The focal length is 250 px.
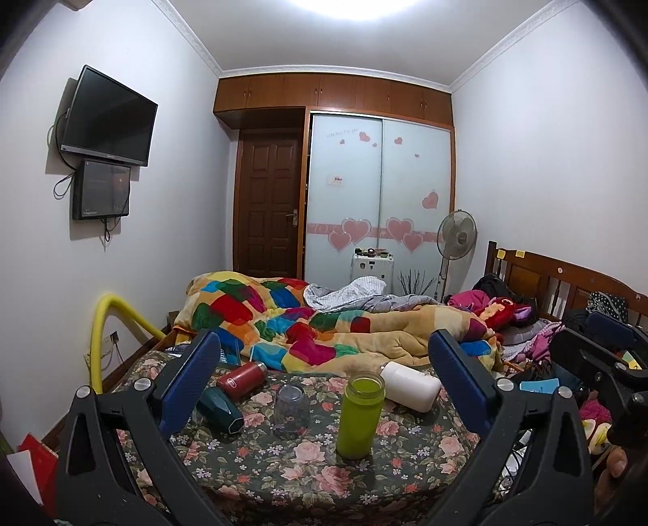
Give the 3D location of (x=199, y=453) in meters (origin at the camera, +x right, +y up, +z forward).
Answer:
(-0.232, -0.356, 0.312)

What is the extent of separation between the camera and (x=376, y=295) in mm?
1155

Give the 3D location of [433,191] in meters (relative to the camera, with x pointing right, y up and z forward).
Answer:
(1.118, 0.715, 2.329)

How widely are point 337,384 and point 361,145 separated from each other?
226.8cm

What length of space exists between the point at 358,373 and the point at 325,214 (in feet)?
6.08

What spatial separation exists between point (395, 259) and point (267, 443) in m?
2.26

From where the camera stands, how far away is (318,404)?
48.9 cm

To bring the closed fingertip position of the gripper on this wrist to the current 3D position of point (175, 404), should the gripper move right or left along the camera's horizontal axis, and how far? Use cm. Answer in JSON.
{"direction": "left", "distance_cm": 5.5}

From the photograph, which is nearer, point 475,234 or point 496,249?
point 496,249

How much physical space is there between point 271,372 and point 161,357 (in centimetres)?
39.0

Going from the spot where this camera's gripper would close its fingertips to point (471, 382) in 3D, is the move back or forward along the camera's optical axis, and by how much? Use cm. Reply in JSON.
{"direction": "back", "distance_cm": 5.6}

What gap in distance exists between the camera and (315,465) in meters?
0.33

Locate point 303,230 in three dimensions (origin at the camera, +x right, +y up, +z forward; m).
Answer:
(-0.203, 0.299, 2.398)

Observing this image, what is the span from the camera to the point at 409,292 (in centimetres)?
244.1

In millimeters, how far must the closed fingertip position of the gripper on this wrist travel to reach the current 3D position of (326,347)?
816

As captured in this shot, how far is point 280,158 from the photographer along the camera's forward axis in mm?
2867

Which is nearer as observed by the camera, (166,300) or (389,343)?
(389,343)

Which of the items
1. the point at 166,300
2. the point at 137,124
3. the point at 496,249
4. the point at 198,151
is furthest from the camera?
the point at 198,151

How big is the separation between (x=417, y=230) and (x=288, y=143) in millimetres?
1846

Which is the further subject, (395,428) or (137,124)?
(137,124)

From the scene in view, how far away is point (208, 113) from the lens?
2055mm

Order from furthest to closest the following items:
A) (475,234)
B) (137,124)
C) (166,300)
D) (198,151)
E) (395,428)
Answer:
(198,151)
(475,234)
(166,300)
(137,124)
(395,428)

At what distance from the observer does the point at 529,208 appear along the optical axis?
1212mm

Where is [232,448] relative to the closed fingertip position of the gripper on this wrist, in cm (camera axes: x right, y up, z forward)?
(-17.2, -31.7, 21.2)

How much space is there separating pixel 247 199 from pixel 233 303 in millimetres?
2273

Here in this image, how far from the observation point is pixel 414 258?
243.6cm

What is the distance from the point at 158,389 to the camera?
67 millimetres
